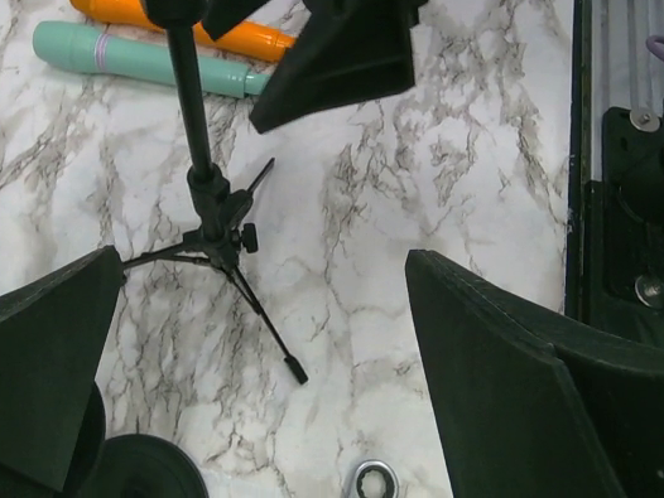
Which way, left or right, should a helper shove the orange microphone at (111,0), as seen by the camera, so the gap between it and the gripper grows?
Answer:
left
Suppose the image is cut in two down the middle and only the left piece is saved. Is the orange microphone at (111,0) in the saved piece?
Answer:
yes
